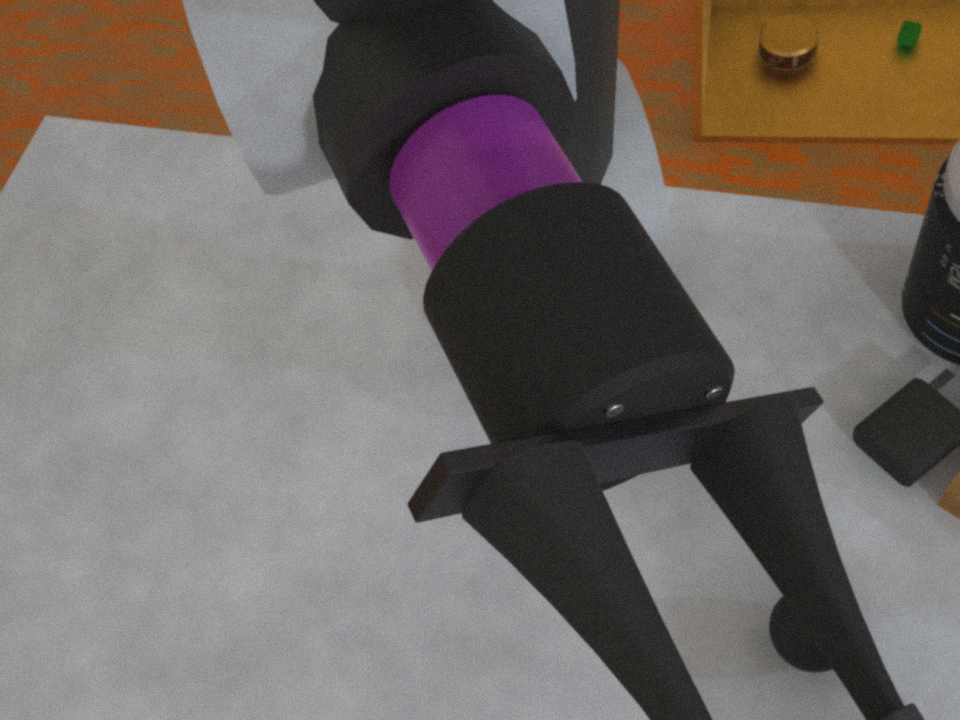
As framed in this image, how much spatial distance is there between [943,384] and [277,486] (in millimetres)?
392

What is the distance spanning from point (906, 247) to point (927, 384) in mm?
110

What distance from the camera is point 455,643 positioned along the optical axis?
60.5 cm

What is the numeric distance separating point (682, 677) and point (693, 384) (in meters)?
0.07

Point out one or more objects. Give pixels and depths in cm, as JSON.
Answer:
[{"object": "plug", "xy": [911, 430], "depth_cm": 60.0}]

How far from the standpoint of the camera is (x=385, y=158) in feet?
1.07

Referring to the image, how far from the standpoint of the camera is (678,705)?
0.23 metres

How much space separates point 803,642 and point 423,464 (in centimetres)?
24.0

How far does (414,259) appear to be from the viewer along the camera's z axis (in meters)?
0.74

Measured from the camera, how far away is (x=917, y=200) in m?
1.50

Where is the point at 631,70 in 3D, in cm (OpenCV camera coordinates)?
(23.4, -44.7, 170.4)

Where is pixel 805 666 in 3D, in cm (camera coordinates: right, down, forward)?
(16.0, 15.1, 54.4)

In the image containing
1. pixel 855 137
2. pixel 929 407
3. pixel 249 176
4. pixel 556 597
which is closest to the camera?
pixel 556 597

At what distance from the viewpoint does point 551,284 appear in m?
0.28

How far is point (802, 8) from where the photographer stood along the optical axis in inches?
66.59

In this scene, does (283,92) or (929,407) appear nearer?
(283,92)

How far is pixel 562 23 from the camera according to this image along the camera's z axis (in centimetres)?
33.4
